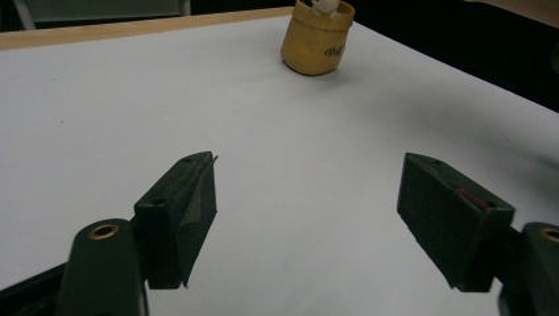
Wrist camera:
Looking at the spot at pixel (425, 258) and the spot at pixel (347, 112), what sits nearer the lens is the spot at pixel (425, 258).
The segment joining the spot at pixel (263, 184) and the cup seen at (317, 45) has a length of 20.8 cm.
The actual distance between the spot at pixel (369, 265) and the spot at pixel (347, 112) is close to 18.6 cm.
Between the cup seen at (317, 45) and the spot at pixel (263, 184), the greater distance from the camera belongs to the cup seen at (317, 45).
